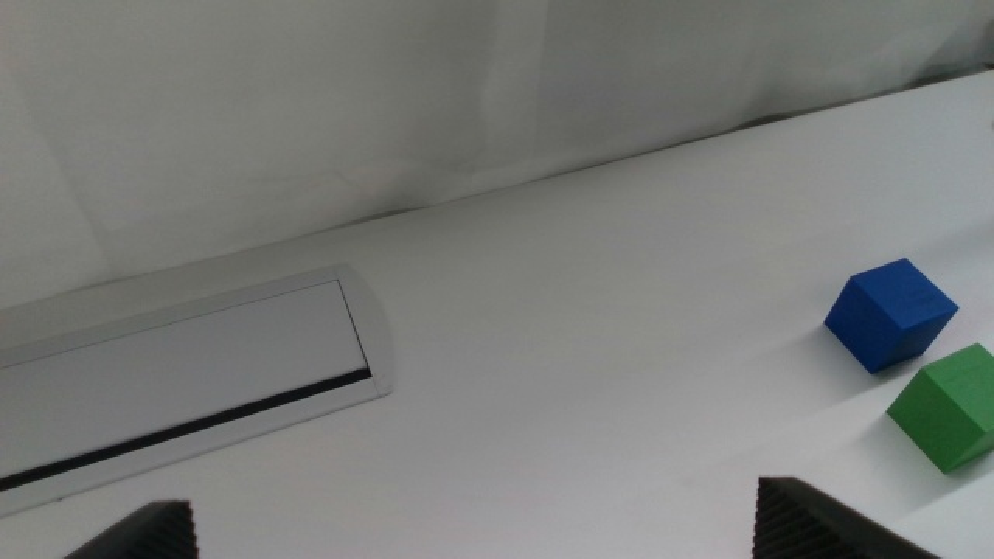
Q: Does the blue cube @ (x=892, y=311) measure less than 48 mm from side to side? (Y/N)
A: N
